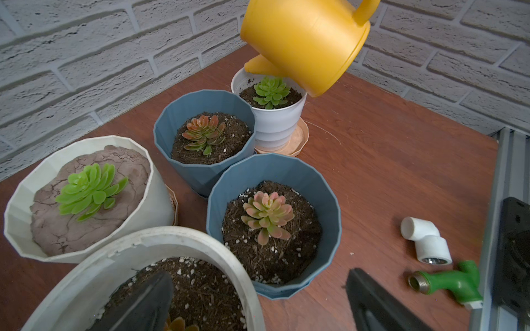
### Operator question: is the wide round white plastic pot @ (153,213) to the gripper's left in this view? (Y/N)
Y

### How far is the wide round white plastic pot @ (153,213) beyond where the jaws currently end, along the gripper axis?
0.108 metres

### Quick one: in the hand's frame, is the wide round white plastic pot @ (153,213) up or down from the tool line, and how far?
down by 0.049 metres

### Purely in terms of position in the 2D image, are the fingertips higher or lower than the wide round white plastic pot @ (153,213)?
lower

